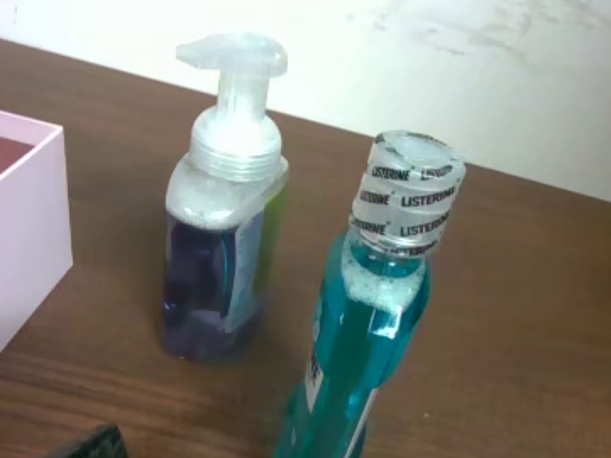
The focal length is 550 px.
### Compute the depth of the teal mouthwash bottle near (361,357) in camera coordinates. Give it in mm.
Approximately 188 millimetres.

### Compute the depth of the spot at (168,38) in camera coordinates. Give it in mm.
Approximately 594 millimetres.

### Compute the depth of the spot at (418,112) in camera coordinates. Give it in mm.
Approximately 595 millimetres.

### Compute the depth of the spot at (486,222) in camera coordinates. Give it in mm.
Approximately 512 millimetres.

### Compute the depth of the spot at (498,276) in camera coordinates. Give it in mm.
Approximately 441 millimetres.

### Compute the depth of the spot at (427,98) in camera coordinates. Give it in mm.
Approximately 585 millimetres.

